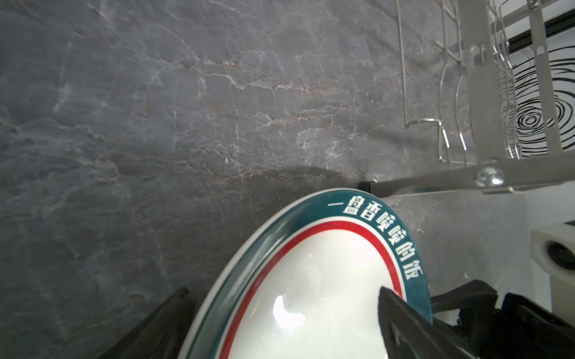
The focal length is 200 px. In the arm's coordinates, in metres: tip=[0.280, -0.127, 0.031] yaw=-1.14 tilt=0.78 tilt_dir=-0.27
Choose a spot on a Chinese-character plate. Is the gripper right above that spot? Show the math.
Chinese-character plate: at (290, 303)
Where the gripper would land: (269, 287)
Gap right in the picture ~ 0.015 m
Gap up in the picture ~ -0.012 m
Picture right, in the arm's axes = (cos(yaw), sin(yaw)) = (cos(-1.14), sin(-1.14)) = (0.418, -0.909)
Picture up, in the arm's axes = (-sin(yaw), cos(yaw)) = (0.909, 0.418)
Move = gap right * picture right + gap up * picture up = 0.015 * (0.418, -0.909) + (-0.012) * (0.909, 0.418) = (-0.005, -0.019) m
Goal = tip + move = (0.280, -0.127) + (-0.005, -0.019) = (0.275, -0.146) m
Length of the move = sqrt((-0.005)**2 + (-0.019)**2) = 0.01965 m
Lined up (within 0.02 m)? 0.01965 < 0.02, so yes
